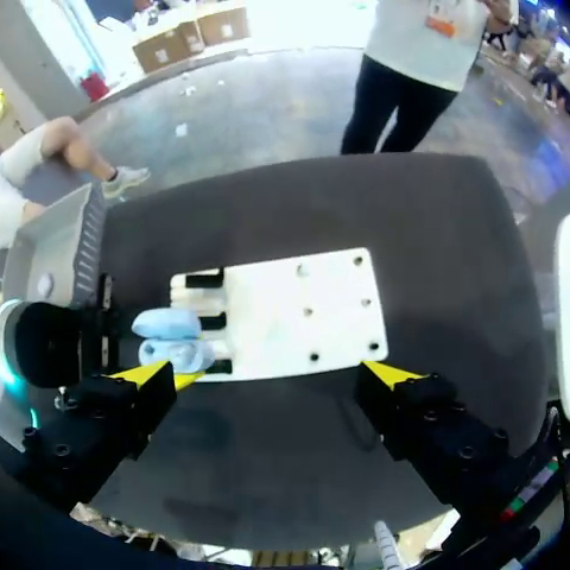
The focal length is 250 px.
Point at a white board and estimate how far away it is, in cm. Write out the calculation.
Location: (305, 315)
Opposite edges: (270, 262), (287, 376)
Size in the image = sqrt((287 - 270)^2 + (376 - 262)^2) = 115 px
True size: about 15.8 cm
Depth = focal length * true size / size in the image = 250 * 15.8 / 115 = 34.3 cm
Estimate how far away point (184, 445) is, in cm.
29.4
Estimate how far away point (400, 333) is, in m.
0.310
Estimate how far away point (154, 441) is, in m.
0.298
